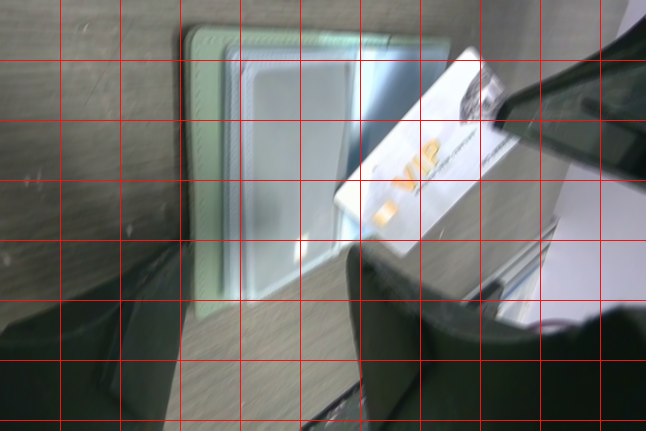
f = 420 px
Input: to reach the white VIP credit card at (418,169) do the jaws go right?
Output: yes
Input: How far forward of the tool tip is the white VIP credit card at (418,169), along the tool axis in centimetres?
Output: I'd say 5.1 cm.
